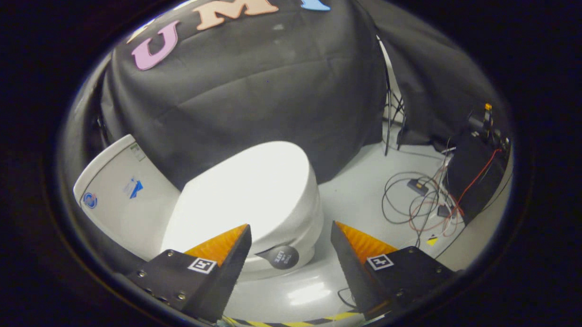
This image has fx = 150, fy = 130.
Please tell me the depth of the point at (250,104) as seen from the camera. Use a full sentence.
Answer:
From where the picture was taken, the point at (250,104) is about 574 millimeters away.
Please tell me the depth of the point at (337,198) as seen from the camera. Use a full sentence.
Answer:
From where the picture was taken, the point at (337,198) is about 714 millimeters away.
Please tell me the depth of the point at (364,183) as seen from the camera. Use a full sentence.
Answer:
From where the picture was taken, the point at (364,183) is about 732 millimeters away.
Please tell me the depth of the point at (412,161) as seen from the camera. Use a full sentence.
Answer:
From where the picture was taken, the point at (412,161) is about 716 millimeters away.
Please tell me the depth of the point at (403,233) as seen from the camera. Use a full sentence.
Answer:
From where the picture was taken, the point at (403,233) is about 412 millimeters away.
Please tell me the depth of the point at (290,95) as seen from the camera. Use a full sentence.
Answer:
From where the picture was taken, the point at (290,95) is about 576 millimeters away.
